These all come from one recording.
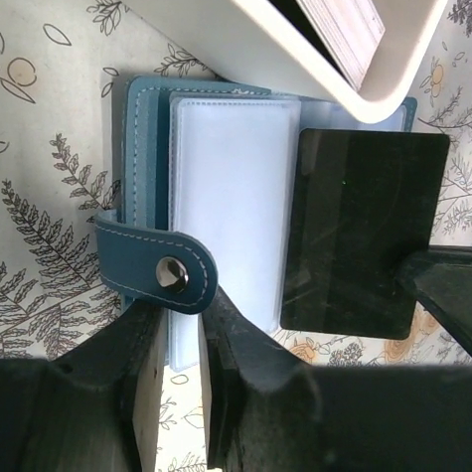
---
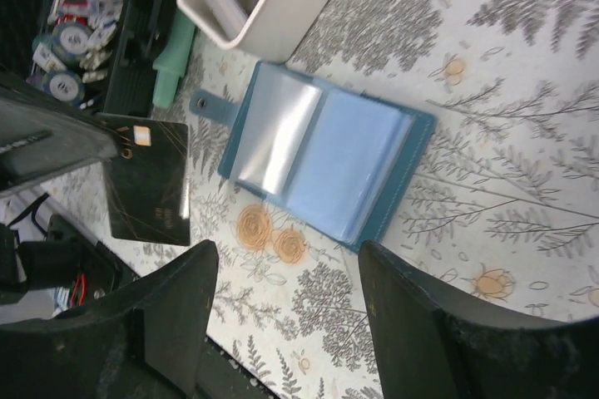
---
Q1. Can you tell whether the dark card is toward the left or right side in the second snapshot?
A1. left

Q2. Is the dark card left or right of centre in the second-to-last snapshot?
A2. right

